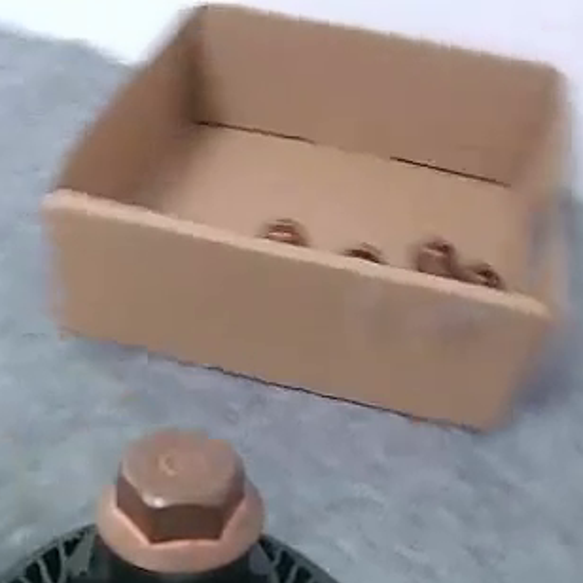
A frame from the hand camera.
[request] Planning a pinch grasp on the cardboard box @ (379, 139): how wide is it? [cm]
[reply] 20 centimeters
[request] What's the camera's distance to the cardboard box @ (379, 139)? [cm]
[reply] 46 centimeters
